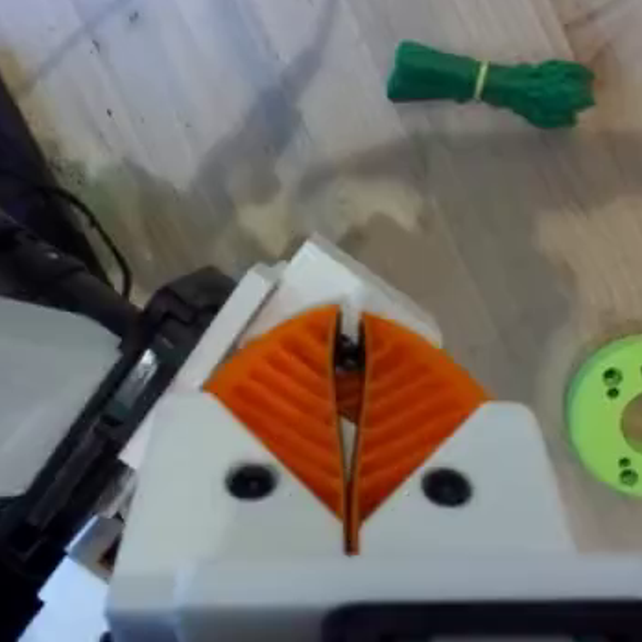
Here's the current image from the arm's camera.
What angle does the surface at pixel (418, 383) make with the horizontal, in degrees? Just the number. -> 77
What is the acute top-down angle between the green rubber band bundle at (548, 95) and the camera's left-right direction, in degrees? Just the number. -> 8
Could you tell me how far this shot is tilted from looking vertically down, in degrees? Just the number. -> 18
